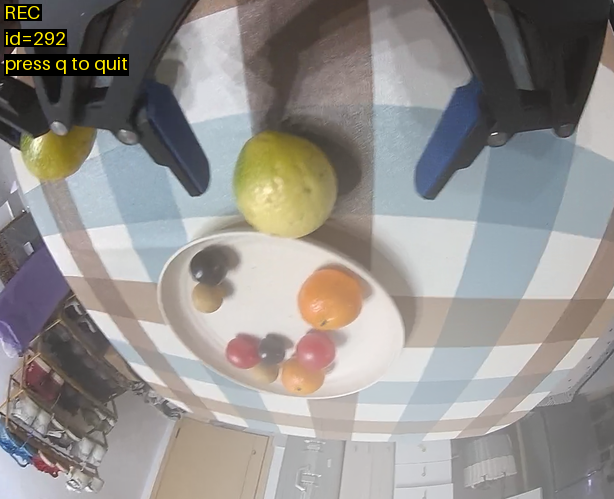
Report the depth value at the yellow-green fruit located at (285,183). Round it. 11 centimeters from the camera.
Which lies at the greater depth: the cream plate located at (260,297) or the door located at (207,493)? The door, it's more distant.
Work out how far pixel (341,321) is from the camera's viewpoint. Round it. It's about 16 centimeters away.
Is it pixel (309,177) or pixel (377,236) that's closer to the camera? The closer one is pixel (309,177).
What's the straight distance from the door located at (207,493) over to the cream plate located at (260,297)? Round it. It's about 232 centimeters.
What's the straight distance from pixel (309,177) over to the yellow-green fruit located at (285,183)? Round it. The distance is about 1 centimeter.
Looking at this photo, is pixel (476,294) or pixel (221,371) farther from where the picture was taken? Pixel (221,371), I'd say.
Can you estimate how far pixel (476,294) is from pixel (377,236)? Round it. Just about 9 centimeters.
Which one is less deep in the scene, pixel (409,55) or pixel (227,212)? pixel (409,55)
